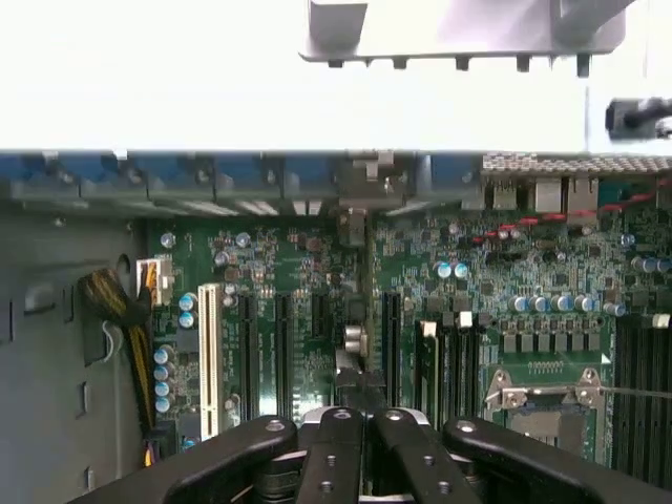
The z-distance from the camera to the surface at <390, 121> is 8.7 centimetres.
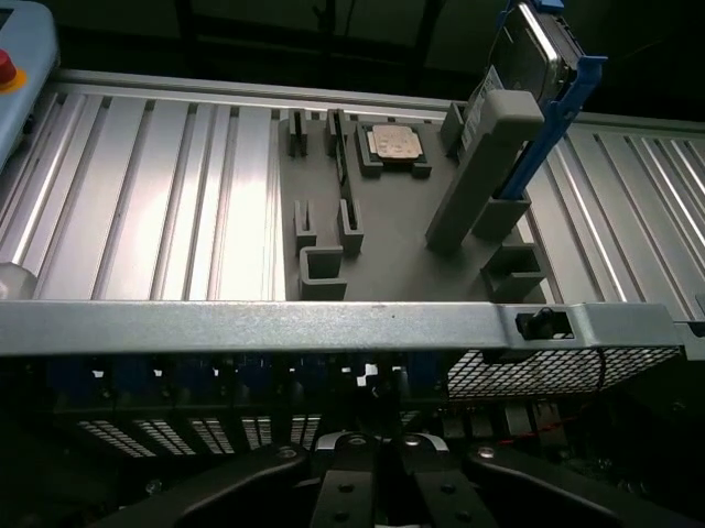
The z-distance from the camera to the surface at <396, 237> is 36.8 centimetres.
